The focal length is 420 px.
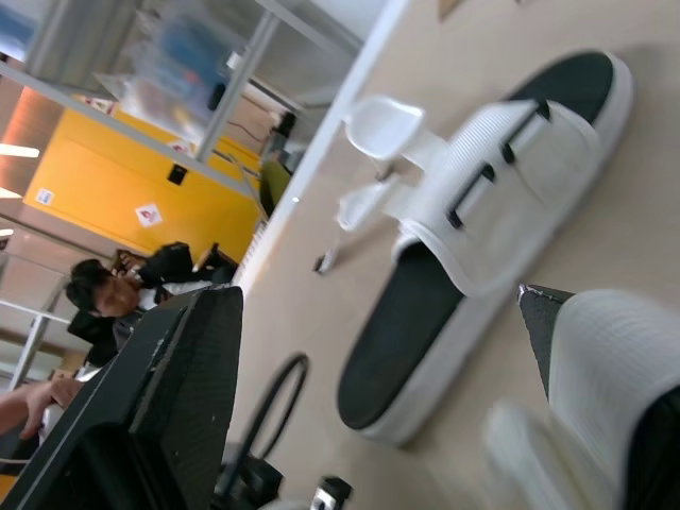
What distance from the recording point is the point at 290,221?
676 mm

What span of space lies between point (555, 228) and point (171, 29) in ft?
3.64

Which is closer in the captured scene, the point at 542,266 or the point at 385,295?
the point at 542,266

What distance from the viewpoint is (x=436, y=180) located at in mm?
213

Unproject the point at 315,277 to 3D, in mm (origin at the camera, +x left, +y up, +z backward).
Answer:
(28, -22, -457)

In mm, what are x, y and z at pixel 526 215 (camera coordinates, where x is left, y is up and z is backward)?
(-95, 22, -212)

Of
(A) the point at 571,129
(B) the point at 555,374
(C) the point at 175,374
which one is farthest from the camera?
(A) the point at 571,129

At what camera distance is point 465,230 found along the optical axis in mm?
199

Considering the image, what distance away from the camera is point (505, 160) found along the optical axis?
19.6cm

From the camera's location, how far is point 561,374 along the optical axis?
0.09m

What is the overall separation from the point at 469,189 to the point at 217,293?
0.472ft

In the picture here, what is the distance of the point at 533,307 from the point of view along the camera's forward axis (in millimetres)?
97

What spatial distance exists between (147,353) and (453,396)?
7.84 inches

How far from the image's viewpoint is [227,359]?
86mm

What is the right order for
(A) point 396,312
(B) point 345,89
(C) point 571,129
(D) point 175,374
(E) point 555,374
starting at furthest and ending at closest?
(B) point 345,89
(A) point 396,312
(C) point 571,129
(E) point 555,374
(D) point 175,374

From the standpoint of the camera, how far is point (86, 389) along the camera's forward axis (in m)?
0.06

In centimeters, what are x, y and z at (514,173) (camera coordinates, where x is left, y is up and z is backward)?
(-8.4, 4.1, -20.0)

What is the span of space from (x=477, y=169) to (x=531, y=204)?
1.53 inches

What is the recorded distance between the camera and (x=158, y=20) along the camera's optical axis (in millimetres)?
1013

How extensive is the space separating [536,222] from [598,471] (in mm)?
165

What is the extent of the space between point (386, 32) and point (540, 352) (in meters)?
0.70

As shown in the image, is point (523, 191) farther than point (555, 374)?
Yes

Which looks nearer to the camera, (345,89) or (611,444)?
(611,444)
